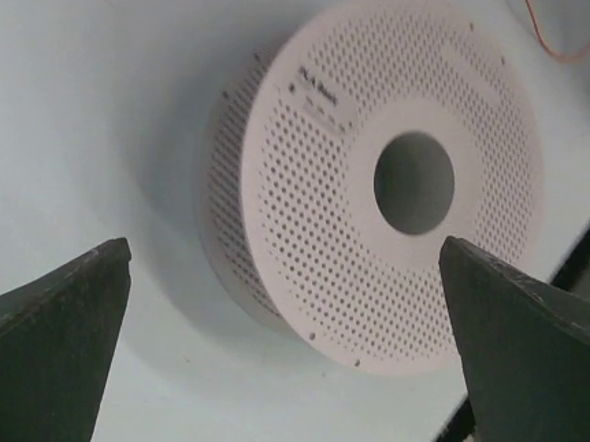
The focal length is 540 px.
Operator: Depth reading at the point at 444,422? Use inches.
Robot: About 15.2in
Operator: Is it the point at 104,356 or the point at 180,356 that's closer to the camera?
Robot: The point at 104,356
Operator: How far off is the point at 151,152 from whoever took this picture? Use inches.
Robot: About 10.9in
